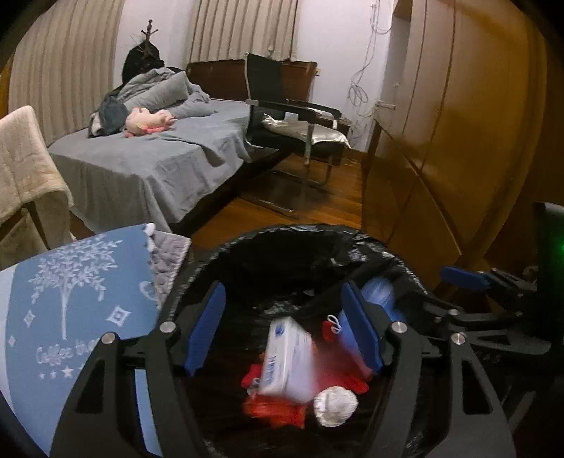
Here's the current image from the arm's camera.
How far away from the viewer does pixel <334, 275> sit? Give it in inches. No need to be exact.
Depth: 12 inches.

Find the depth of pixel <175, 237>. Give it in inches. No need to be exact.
Estimated at 16 inches.

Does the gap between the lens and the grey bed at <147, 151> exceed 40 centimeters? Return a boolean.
True

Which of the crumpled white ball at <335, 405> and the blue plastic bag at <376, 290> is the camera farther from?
I think the blue plastic bag.

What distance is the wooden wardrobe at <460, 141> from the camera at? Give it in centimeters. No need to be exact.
Roughly 31 centimeters from the viewpoint.

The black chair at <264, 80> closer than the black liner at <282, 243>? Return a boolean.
False

